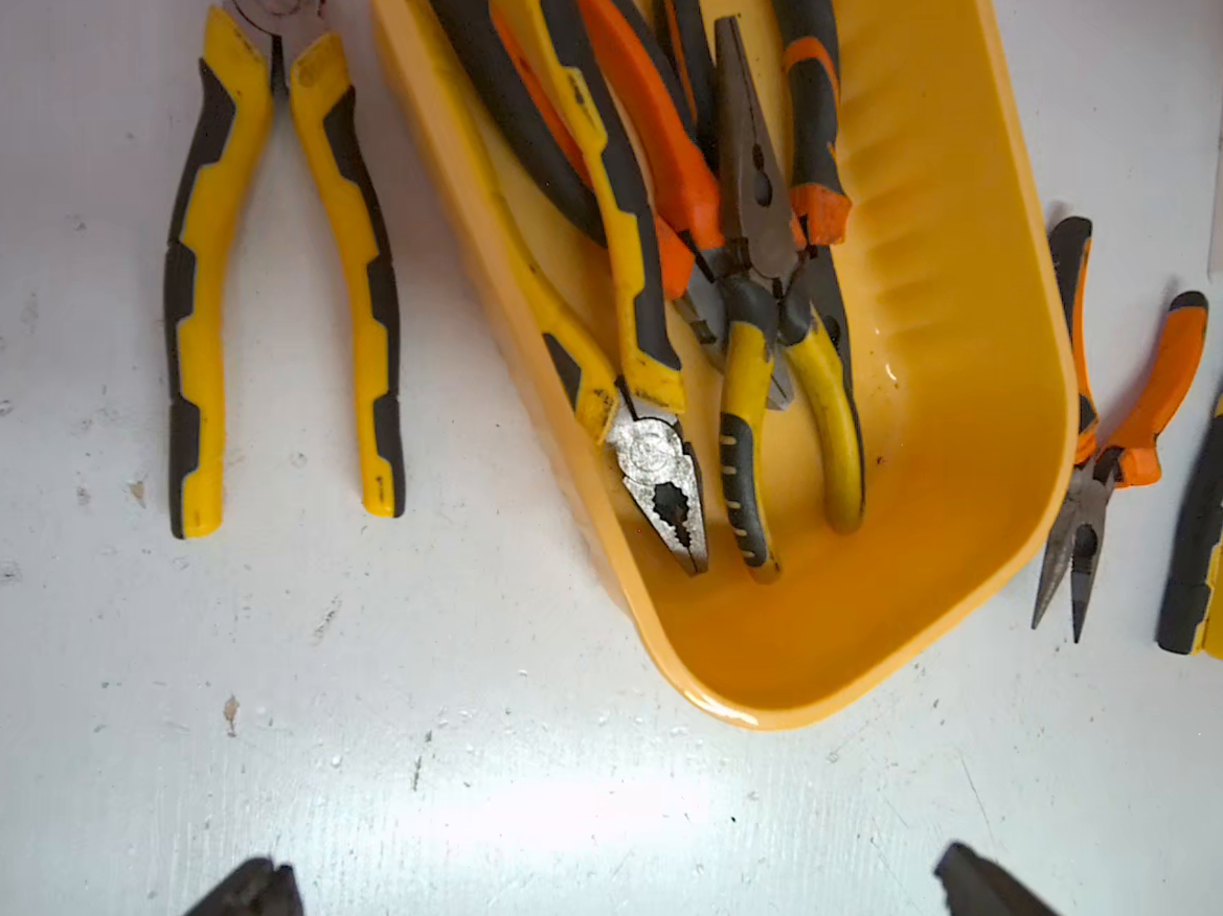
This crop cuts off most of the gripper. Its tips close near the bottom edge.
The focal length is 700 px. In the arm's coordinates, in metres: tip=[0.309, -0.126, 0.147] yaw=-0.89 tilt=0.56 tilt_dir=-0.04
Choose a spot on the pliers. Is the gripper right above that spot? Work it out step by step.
Pliers: at (1120, 463)
Spot straight below the gripper: (448, 648)
Gap right in the image ≈ 0.287 m
Gap up in the image ≈ 0.053 m
Image right, in the arm's axes = (cos(yaw), sin(yaw)) = (cos(-0.89), sin(-0.89)) = (0.629, -0.777)
Image up, in the arm's axes = (-sin(yaw), cos(yaw)) = (0.777, 0.629)
Move = gap right × image right + gap up × image up = 0.287 × (0.629, -0.777) + 0.053 × (0.777, 0.629) = (0.222, -0.190) m
New position = tip + move = (0.309, -0.126) + (0.222, -0.190) = (0.531, -0.316) m
Length of the move = √(0.222² + (-0.190)²) = 0.292 m
Lined up (within 0.02 m)? 0.292 ≥ 0.02, so no
